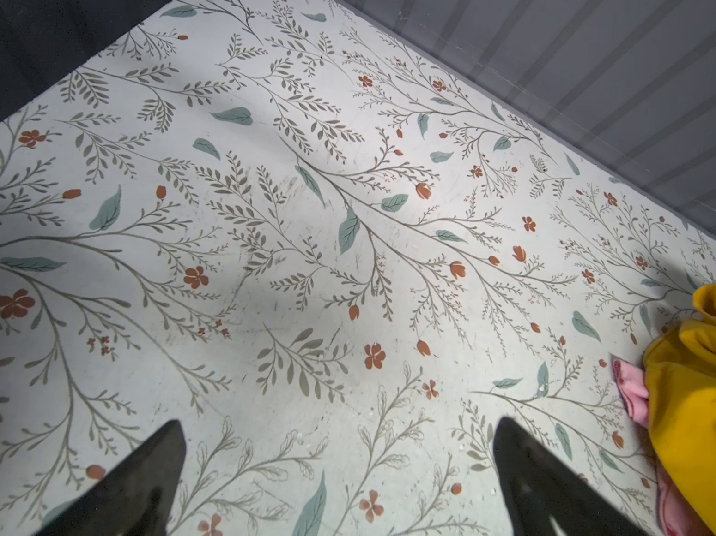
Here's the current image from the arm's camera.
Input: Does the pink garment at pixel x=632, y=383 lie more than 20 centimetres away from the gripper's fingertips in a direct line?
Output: yes
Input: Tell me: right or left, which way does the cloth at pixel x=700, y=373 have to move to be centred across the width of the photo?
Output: left
